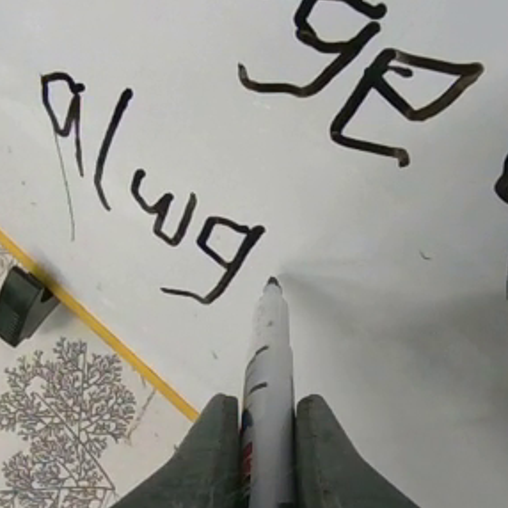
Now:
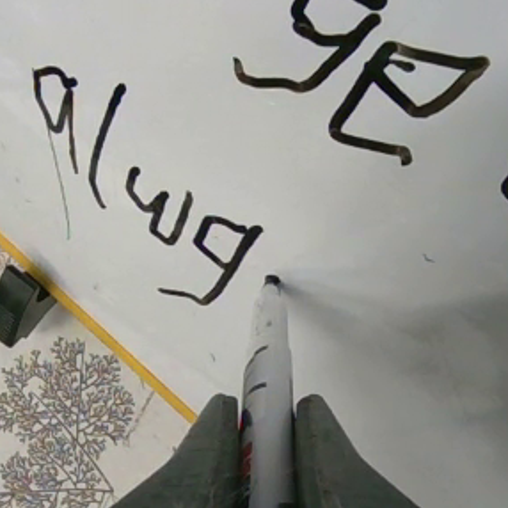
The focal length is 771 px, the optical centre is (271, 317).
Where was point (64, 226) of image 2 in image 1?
[69, 228]
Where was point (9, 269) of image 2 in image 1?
[14, 270]
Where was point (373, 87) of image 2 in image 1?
[373, 92]
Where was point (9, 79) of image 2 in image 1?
[11, 85]
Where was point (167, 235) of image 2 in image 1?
[171, 236]
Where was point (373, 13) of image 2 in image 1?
[373, 21]
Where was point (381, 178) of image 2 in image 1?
[379, 179]
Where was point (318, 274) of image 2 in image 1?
[319, 273]
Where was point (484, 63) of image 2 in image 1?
[478, 69]
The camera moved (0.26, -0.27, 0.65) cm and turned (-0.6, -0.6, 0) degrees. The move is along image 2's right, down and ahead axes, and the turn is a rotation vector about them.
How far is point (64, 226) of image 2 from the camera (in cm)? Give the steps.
In image 1: (69, 228)
Lens distortion: small
With the camera's turn undone = (69, 228) rotated by (0.6, 0.6, 0) degrees = (77, 220)
Disparity in x = 77 − 64 = 13 px
Pixels from centre = 77 − 271 = -194 px
Depth = (focal length × move right − pixels from centre × move ahead) / disparity = (771 × 0.26 − (-194) × 0.65) / 13 = (200.46 − (-126.1)) / 13 = 326.56 / 13 = 25.1 cm
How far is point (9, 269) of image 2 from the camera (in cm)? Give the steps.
In image 1: (14, 270)
Lens distortion: small
With the camera's turn undone = (14, 270) rotated by (0.6, 0.6, 0) degrees = (23, 262)
Disparity in x = 23 − 9 = 14 px
Pixels from centre = 23 − 271 = -248 px
Depth = (focal length × move right − pixels from centre × move ahead) / disparity = (771 × 0.26 − (-248) × 0.65) / 14 = (200.46 − (-161.2)) / 14 = 361.66 / 14 = 25.8 cm
